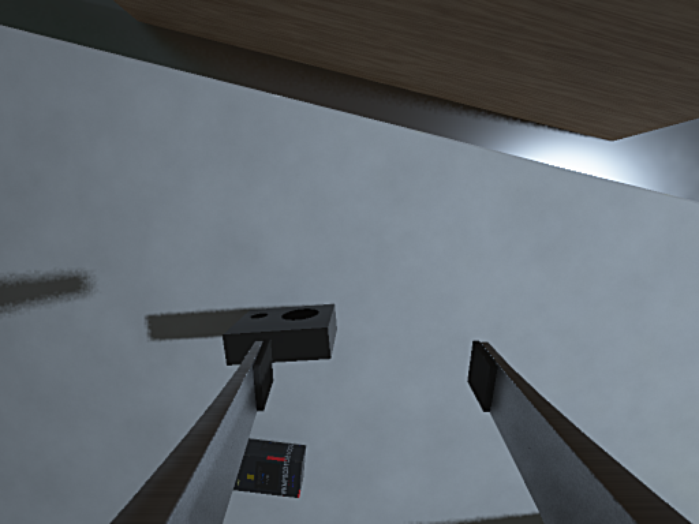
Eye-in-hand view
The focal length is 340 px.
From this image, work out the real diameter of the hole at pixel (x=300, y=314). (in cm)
3.2 cm.
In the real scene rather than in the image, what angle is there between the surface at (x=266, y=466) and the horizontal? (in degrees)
1°.
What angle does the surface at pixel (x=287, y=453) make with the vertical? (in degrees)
2°.
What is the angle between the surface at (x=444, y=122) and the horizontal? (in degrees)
0°.
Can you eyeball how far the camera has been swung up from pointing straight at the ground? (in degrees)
9°.
